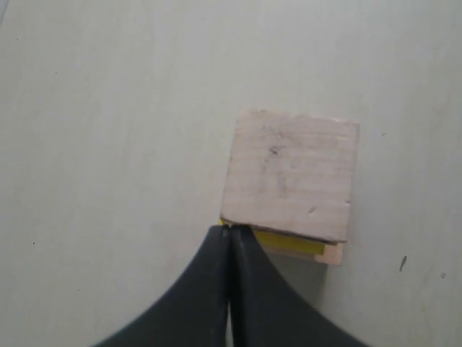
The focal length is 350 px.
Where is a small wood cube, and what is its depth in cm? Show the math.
Pixel: (289, 178)
Opposite edges: (229, 167), (351, 183)
Size in pixels = √((351 − 229)² + (183 − 167)²) = 123 px
Physical size ≈ 3.9 cm
Depth = focal length × physical size / size in pixels = 350 × 3.9 / 123 = 11.1 cm
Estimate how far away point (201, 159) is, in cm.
36.5
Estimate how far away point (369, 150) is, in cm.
33.9
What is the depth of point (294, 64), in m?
0.372
